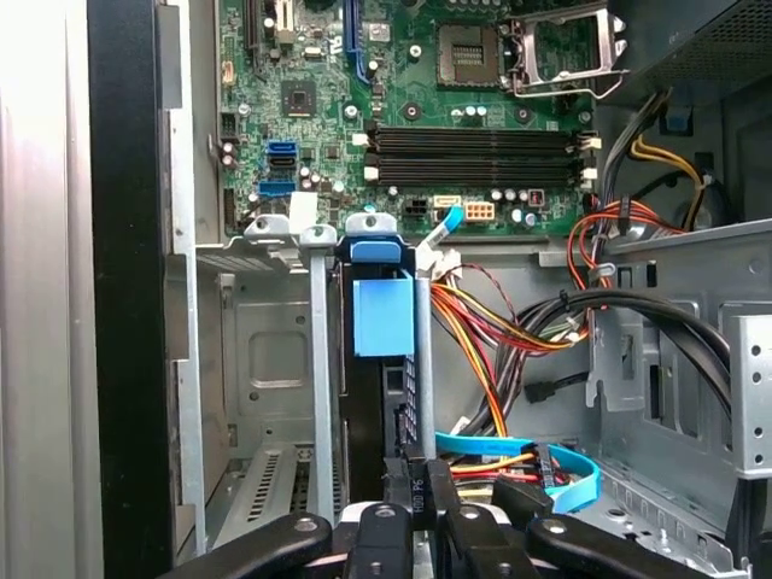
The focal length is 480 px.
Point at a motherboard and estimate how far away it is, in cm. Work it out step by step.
Pixel: (370, 105)
Opposite edges: (221, 118), (591, 118)
Apparent size = 591 - 221 = 370 px
Actual size ~ 23.9 cm
Distance from the camera = focal length * actual size / apparent size = 480 * 23.9 / 370 = 31.0 cm
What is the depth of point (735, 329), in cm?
17.6
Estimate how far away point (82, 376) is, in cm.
29.8
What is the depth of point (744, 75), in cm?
29.5
